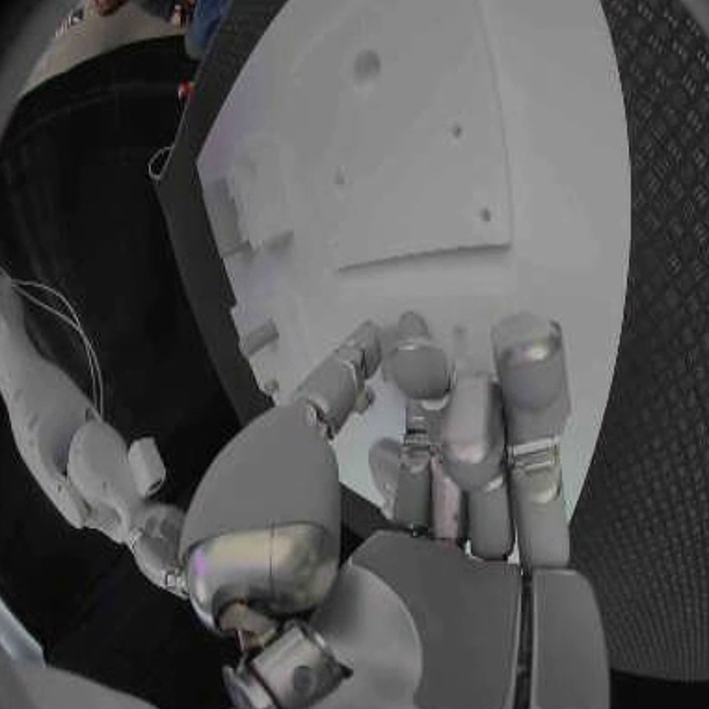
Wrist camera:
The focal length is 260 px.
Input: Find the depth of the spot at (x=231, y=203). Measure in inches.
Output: roughly 8.5 inches
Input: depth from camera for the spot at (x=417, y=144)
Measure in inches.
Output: roughly 3.9 inches
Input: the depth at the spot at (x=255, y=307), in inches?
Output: roughly 10.9 inches
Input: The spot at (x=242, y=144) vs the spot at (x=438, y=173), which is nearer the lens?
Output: the spot at (x=438, y=173)
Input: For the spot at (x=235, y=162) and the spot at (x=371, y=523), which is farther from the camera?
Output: the spot at (x=371, y=523)
